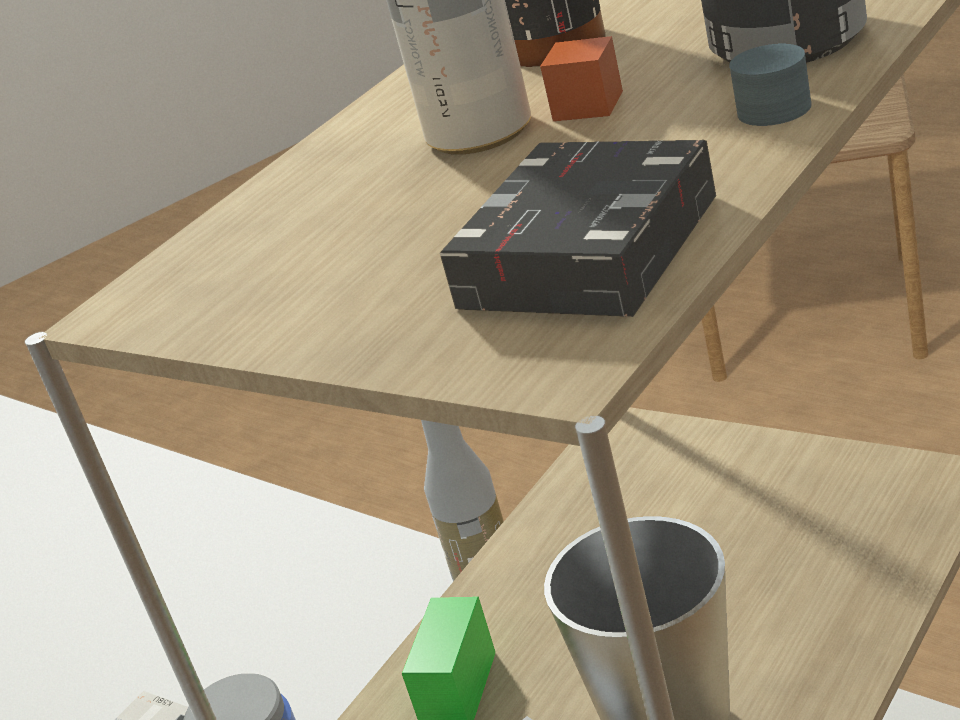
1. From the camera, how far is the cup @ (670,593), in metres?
0.80 m
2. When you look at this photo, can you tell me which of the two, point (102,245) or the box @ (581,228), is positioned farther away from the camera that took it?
Point (102,245)
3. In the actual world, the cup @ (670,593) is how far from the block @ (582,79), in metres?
0.27 m
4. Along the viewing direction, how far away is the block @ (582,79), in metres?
0.72 m
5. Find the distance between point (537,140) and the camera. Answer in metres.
0.73 m
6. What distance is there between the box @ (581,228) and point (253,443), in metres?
2.70 m
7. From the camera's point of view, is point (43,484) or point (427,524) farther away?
Point (427,524)
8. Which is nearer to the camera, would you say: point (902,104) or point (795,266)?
Point (902,104)
